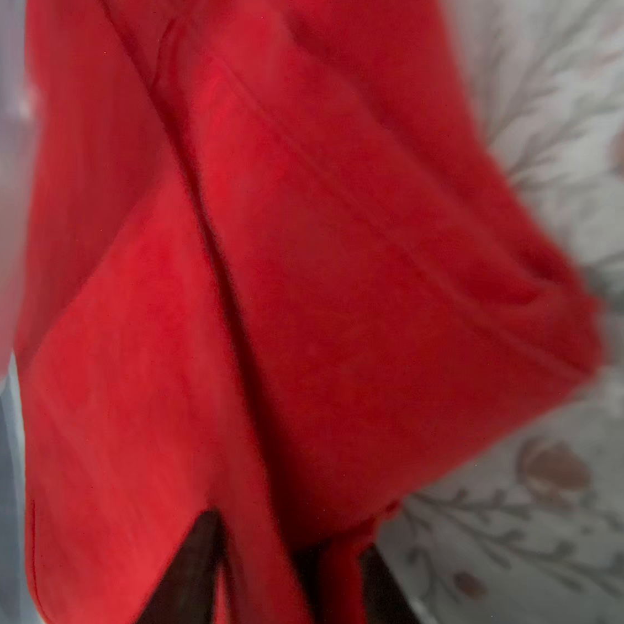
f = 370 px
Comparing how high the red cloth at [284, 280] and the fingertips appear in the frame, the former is higher.
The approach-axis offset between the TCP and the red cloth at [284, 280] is 2.1cm.
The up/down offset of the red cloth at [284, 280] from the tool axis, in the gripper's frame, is 5.6cm up.
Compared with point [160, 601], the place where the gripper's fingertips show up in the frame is higher.
